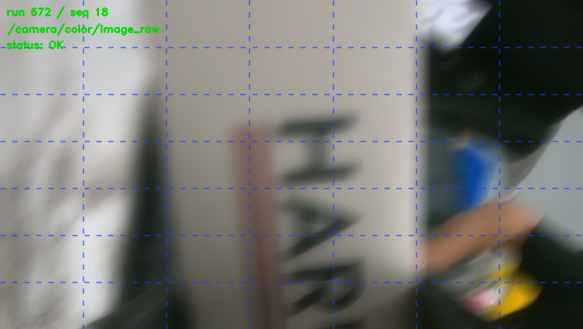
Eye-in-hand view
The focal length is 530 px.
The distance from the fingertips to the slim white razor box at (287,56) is seven centimetres.
